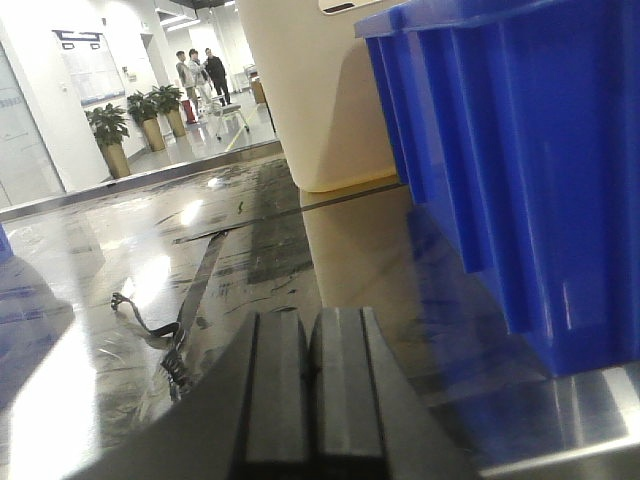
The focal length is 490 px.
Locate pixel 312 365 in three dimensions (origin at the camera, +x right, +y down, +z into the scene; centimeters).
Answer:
(0.1, 2.7, 9.0)

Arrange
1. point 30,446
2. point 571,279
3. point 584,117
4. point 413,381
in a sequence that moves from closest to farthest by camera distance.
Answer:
point 584,117 → point 571,279 → point 413,381 → point 30,446

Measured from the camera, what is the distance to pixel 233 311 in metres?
0.358

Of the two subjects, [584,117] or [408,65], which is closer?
[584,117]

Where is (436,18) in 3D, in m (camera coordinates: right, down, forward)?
(0.051, -0.081, 0.201)

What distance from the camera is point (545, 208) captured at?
18.8 cm

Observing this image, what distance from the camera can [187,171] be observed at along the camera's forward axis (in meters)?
0.905

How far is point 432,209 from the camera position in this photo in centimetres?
40.0

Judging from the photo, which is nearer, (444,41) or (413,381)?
(444,41)

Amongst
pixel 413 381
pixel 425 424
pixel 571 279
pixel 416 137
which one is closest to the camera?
pixel 425 424

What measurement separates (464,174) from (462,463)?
0.197 metres

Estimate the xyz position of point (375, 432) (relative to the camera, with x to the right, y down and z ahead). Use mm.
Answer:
(10, 31, 72)

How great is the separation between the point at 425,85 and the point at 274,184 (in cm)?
40.4

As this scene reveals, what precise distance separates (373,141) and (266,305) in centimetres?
26.0

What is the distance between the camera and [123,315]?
15.71 inches

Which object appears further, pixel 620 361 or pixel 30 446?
pixel 30 446

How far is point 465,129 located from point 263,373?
173 mm

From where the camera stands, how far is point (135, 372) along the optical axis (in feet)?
1.022

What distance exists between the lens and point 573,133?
0.177 m

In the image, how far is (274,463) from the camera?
0.220 ft

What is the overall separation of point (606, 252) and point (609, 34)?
0.082 metres

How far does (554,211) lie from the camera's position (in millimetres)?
189
